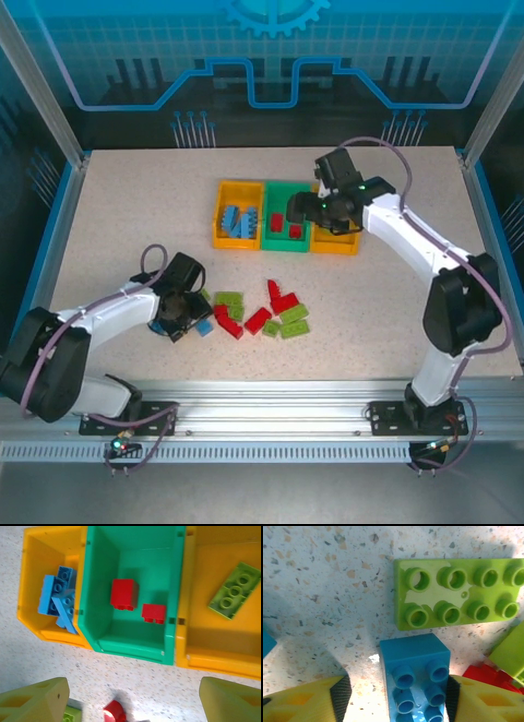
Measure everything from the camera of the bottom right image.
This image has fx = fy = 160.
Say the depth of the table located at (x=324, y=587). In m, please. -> Depth: 0.069 metres.
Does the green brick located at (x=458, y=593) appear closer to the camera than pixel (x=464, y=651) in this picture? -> yes
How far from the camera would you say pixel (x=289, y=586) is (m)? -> It's about 0.066 metres away.
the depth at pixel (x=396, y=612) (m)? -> Pixel (x=396, y=612) sits about 0.074 metres away.
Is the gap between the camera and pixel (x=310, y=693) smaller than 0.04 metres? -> no
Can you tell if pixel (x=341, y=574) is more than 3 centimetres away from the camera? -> yes
